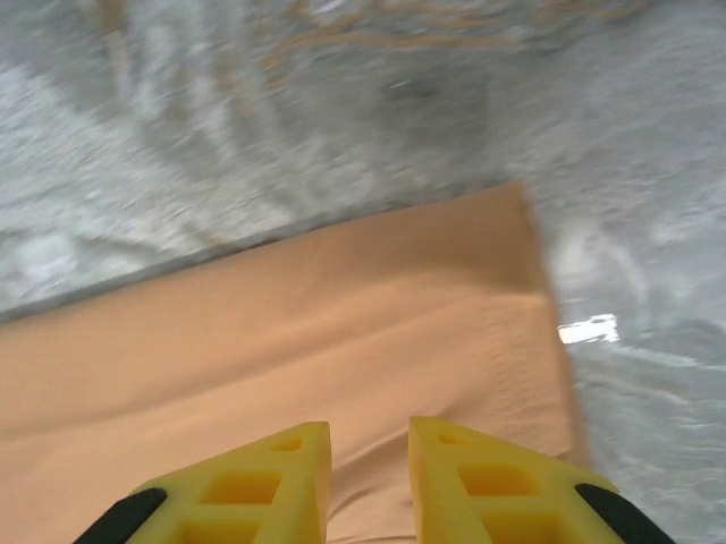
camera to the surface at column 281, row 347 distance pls Roughly 14.8 centimetres.
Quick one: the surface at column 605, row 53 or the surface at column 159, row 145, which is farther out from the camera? The surface at column 159, row 145.
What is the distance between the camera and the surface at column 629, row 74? Roughly 10.9 centimetres.
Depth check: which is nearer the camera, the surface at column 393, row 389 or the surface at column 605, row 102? The surface at column 605, row 102.
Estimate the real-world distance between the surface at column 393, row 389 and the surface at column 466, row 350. Roughly 2.8 centimetres.
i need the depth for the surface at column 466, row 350 Roughly 13.9 centimetres.
